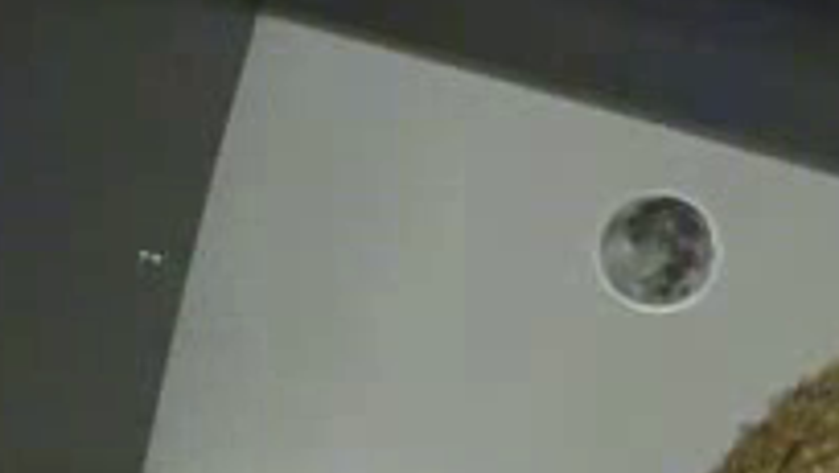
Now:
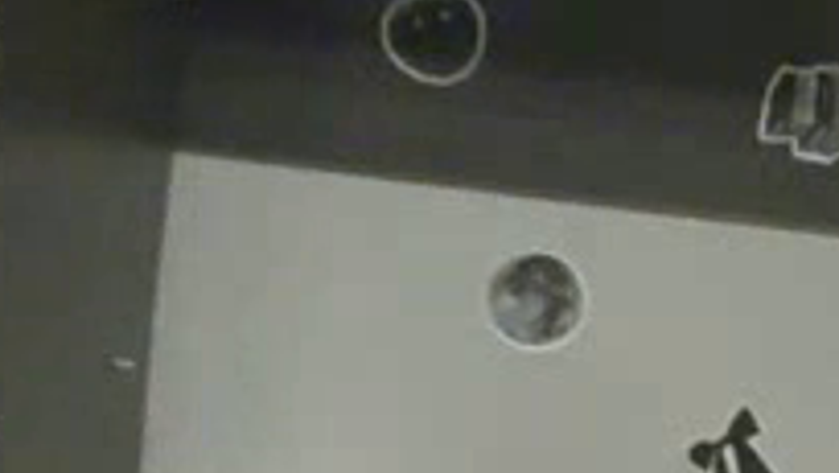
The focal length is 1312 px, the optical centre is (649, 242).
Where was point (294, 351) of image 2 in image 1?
[364, 269]
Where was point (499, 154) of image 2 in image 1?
[646, 72]
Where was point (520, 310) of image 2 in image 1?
[637, 260]
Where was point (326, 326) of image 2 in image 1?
[408, 246]
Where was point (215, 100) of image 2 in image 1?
out of view
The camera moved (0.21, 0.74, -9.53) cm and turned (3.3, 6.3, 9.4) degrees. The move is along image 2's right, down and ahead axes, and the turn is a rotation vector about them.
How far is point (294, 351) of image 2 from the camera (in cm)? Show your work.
Same point in image 1: (364, 269)
Lens distortion: too large to triangulate
Depth ≈ 53.8 cm
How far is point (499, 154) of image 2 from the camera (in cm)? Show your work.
Same point in image 1: (646, 72)
Lens distortion: too large to triangulate
Depth ≈ 53.6 cm
